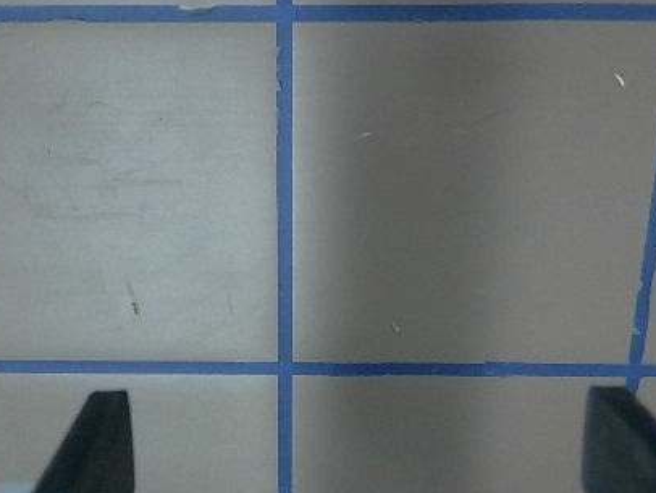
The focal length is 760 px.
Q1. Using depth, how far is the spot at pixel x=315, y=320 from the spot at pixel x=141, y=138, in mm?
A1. 169 mm

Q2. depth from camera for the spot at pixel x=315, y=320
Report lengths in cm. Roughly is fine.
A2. 52 cm

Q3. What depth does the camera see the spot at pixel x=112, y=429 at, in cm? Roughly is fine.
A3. 13 cm

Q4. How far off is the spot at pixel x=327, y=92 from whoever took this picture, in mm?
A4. 470 mm

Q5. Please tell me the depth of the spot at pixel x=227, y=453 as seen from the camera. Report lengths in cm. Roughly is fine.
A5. 55 cm

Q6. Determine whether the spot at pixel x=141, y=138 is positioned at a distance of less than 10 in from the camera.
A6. nope

